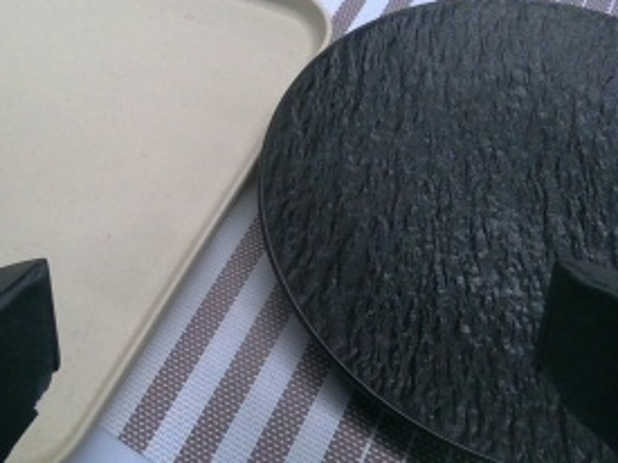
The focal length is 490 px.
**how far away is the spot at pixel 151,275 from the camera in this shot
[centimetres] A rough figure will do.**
20 cm

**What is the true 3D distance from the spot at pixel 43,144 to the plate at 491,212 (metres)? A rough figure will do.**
0.21 m

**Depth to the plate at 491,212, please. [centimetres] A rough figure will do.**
21 cm

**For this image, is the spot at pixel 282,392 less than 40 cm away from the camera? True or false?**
true

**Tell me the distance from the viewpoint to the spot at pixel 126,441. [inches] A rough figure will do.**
7 in

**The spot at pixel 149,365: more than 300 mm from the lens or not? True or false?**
false

